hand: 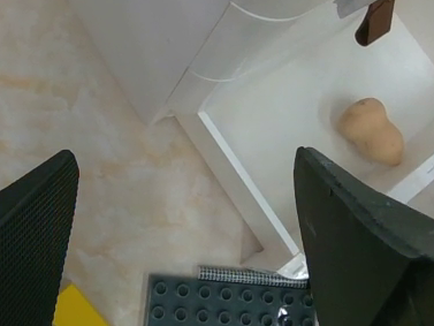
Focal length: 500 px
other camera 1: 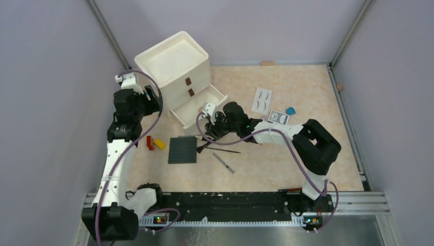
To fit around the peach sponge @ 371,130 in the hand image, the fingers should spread 1.4 inches.
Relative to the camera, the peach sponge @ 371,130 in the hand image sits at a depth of 14.9 inches.
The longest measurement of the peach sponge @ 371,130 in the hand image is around 2.2 inches.
